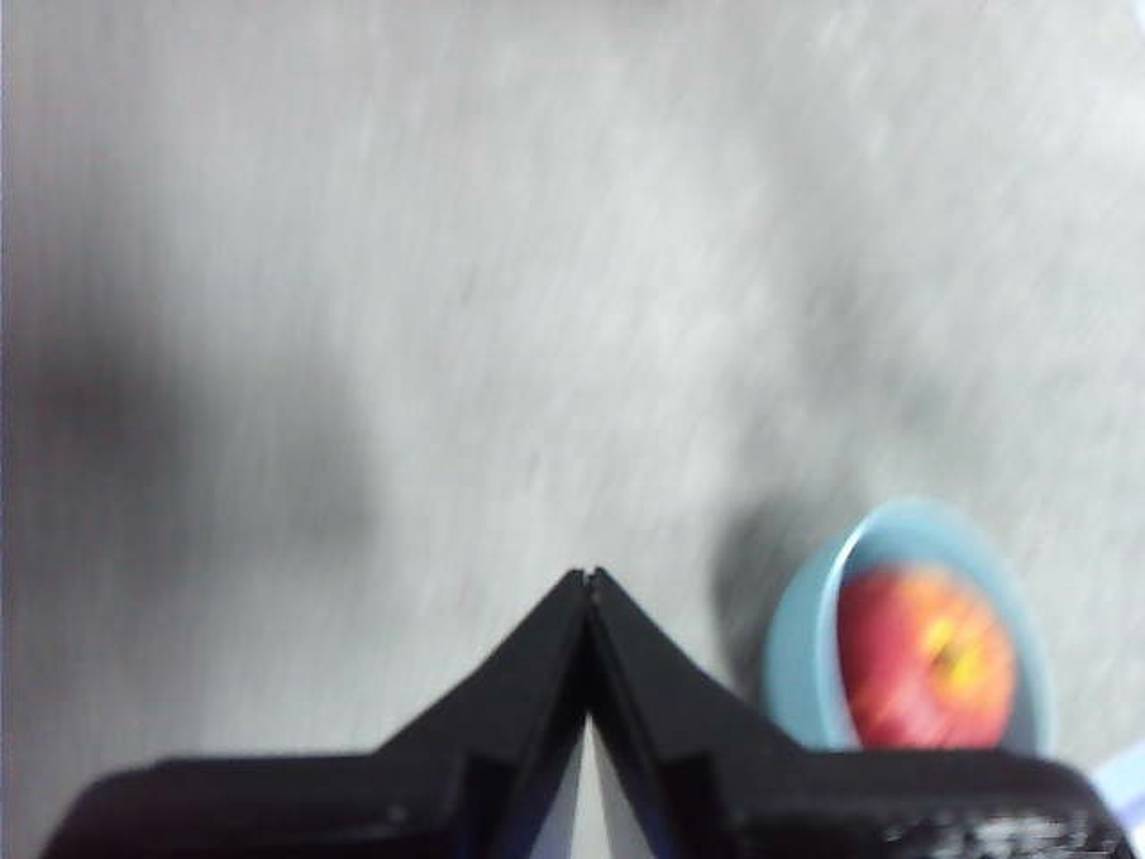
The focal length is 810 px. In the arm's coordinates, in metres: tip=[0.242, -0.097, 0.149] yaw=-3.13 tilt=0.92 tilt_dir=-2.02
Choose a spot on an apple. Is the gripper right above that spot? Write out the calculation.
Apple: at (927, 661)
Going straight down, the gripper lands at: (340, 717)
Gap right in the image ≈ 0.184 m
Gap up in the image ≈ 0.021 m
Image right, in the arm's axes = (cos(yaw), sin(yaw)) = (cos(-3.13), sin(-3.13)) = (-1.000, -0.012)
Image up, in the arm's axes = (-sin(yaw), cos(yaw)) = (0.012, -1.000)
Move = gap right × image right + gap up × image up = 0.184 × (-1.000, -0.012) + 0.021 × (0.012, -1.000) = (-0.184, -0.023) m
Target = tip + move = (0.242, -0.097) + (-0.184, -0.023) = (0.058, -0.120) m
Distance to move = √((-0.184)² + (-0.023)²) = 0.185 m
Lined up (within 0.02 m)? 0.185 ≥ 0.02, so no
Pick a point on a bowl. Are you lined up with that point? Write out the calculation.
Bowl: at (907, 528)
Going straight down, the gripper lands at: (340, 717)
Gap right in the image ≈ 0.201 m
Gap up in the image ≈ 0.075 m
Image right, in the arm's axes = (cos(yaw), sin(yaw)) = (cos(-3.13), sin(-3.13)) = (-1.000, -0.012)
Image up, in the arm's axes = (-sin(yaw), cos(yaw)) = (0.012, -1.000)
Move = gap right × image right + gap up × image up = 0.201 × (-1.000, -0.012) + 0.075 × (0.012, -1.000) = (-0.200, -0.077) m
Target = tip + move = (0.242, -0.097) + (-0.200, -0.077) = (0.042, -0.174) m
Distance to move = √((-0.200)² + (-0.077)²) = 0.214 m
Lined up (within 0.02 m)? 0.214 ≥ 0.02, so no
